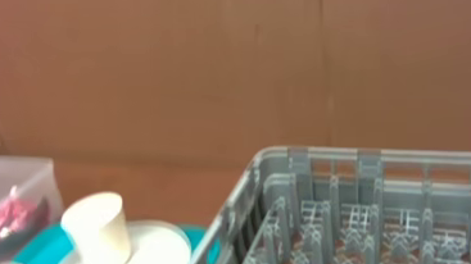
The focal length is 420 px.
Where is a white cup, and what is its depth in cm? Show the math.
Position in the image: (93, 222)
Edge pixels: (75, 246), (124, 222)
Apparent span = sqrt((124 - 75)^2 + (246 - 222)^2) = 55 px
Real span ≈ 6.8 cm
Distance from the camera = focal length * real span / apparent span = 420 * 6.8 / 55 = 51.9 cm
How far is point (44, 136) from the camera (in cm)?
94.8
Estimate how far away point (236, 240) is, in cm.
49.9
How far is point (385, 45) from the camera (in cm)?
57.9
